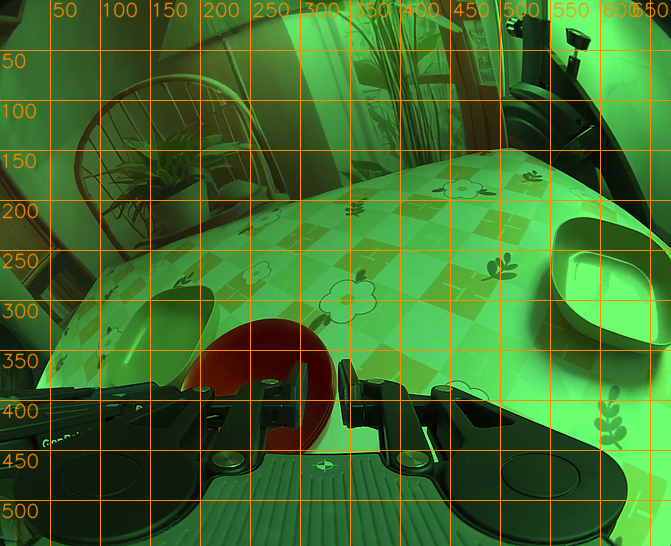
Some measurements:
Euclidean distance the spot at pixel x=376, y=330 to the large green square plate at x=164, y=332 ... 0.254 m
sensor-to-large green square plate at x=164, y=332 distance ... 0.351 m
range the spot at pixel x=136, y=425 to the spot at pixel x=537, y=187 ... 0.480 m
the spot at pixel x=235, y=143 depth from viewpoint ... 0.550 m
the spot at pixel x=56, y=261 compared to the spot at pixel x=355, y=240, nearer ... The spot at pixel x=355, y=240
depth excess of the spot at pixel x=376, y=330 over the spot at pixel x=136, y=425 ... 0.209 m
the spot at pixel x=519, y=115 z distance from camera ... 0.567 m
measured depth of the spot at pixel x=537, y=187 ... 0.342 m
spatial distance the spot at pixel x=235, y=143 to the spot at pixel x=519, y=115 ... 0.673 m
